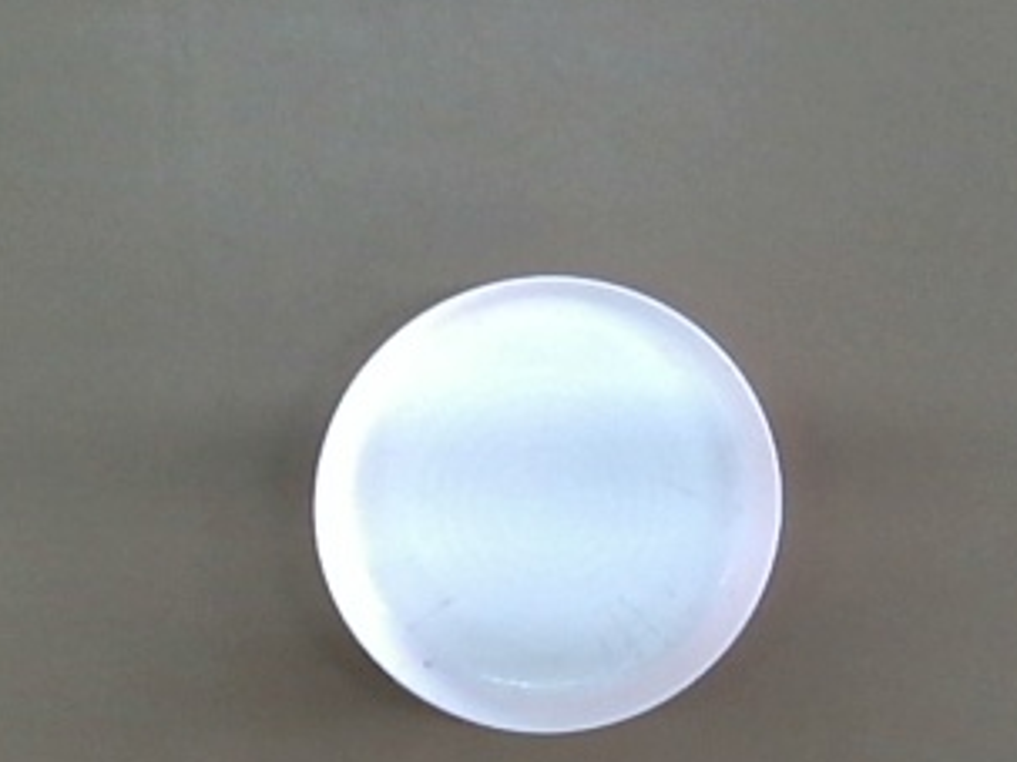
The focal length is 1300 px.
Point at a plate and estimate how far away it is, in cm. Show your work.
Position in the image: (548, 495)
Edges: (317, 503), (780, 503)
Apparent size = 780 − 317 = 463 px
Physical size ≈ 18.4 cm
Depth = focal length × physical size / apparent size = 1300 × 18.4 / 463 = 51.7 cm
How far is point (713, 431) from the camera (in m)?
0.523
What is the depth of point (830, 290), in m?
0.517
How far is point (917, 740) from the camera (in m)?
0.559
